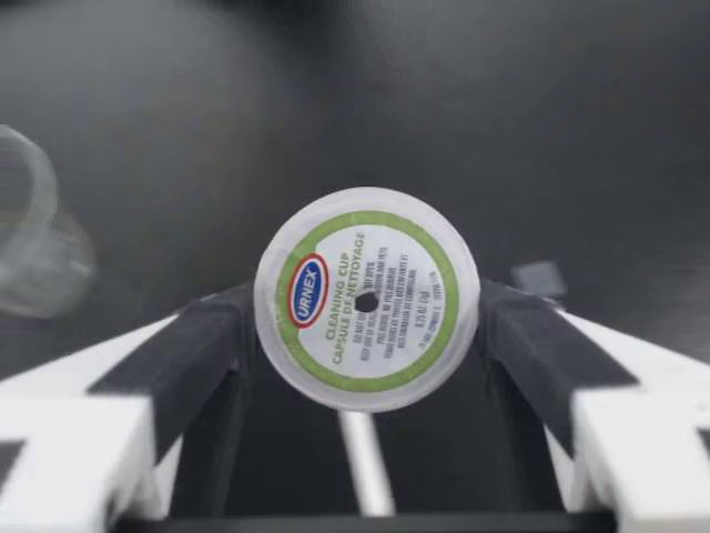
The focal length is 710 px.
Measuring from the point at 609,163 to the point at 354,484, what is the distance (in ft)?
0.657

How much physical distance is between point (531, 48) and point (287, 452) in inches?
9.83

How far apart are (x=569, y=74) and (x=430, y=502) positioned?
23.2cm

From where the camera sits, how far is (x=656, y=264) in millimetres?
333

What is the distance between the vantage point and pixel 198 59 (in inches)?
16.69

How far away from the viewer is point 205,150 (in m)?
0.398

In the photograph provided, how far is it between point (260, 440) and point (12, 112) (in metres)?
0.262

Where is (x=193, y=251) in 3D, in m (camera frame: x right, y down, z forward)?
(-0.097, -0.006, 0.376)

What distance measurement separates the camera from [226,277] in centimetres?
36.6

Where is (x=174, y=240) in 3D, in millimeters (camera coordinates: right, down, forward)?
(-109, -12, 380)

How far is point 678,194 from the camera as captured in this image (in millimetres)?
344

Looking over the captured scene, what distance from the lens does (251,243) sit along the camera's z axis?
371 mm

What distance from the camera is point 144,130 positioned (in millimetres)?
410

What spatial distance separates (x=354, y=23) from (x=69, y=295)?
0.222 meters

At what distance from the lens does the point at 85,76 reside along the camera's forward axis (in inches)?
17.05

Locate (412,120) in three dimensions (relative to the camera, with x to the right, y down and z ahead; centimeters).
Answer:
(1.9, -7.7, 38.4)

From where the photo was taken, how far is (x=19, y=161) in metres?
0.361

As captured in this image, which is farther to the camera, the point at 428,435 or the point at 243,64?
the point at 243,64

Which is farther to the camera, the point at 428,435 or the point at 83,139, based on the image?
the point at 83,139

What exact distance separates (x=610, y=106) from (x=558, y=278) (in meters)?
0.100
